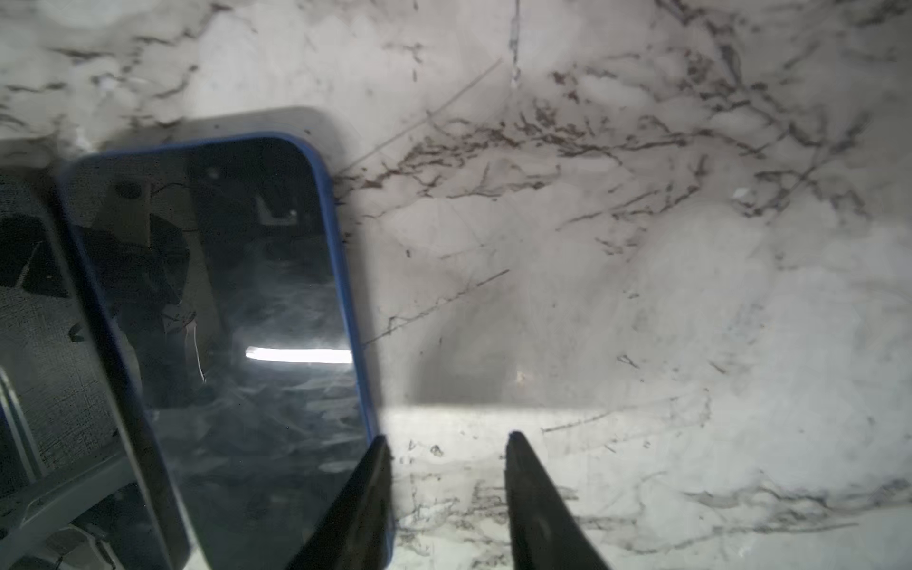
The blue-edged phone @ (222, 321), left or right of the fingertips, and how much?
0.065 m left
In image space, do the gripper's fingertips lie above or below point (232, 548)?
above
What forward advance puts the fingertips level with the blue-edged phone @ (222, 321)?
0.018 m
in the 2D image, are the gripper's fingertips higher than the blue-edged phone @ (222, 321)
no
